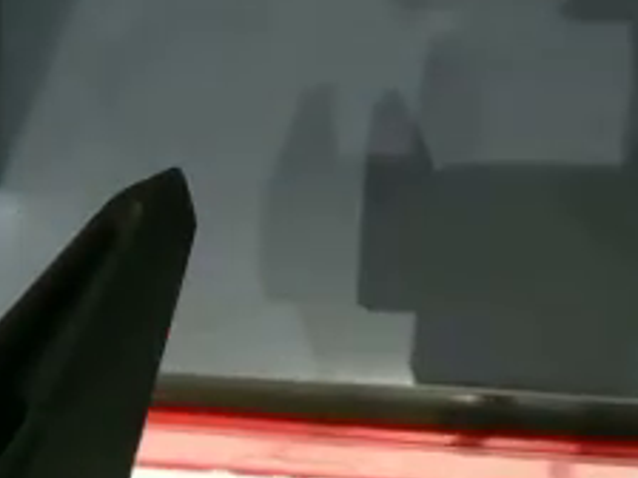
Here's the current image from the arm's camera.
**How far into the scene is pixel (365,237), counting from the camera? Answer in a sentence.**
Pixel (365,237) sits about 21.5 cm away.

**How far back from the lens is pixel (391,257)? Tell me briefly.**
Close to 21.3 cm.

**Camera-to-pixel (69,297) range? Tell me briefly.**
Estimated at 10.9 cm.

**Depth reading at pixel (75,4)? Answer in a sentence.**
That's 23.7 cm.

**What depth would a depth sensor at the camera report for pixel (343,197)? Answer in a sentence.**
It's roughly 21.7 cm from the lens.

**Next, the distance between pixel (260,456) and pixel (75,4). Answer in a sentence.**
I get 11.7 cm.

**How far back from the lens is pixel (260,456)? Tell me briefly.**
22.2 cm.

